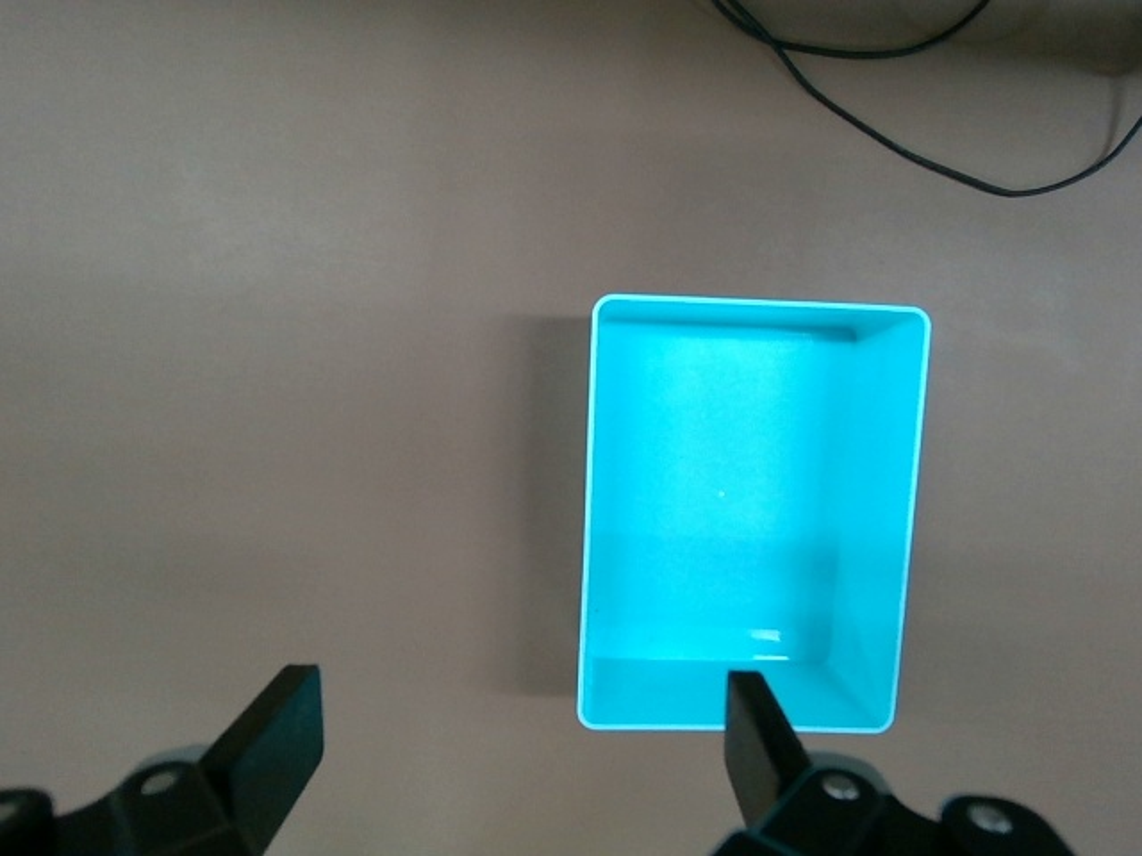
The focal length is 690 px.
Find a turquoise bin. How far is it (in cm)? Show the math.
Pixel: (755, 423)
Edges: (586, 510), (911, 523)
Apparent size = sqrt((911 - 586)^2 + (523 - 510)^2) = 325 px
Physical size ≈ 25.4 cm
Depth = focal length * physical size / apparent size = 690 * 25.4 / 325 = 53.9 cm
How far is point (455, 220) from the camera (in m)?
0.568
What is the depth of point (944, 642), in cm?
62.3
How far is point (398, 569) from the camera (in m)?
0.600
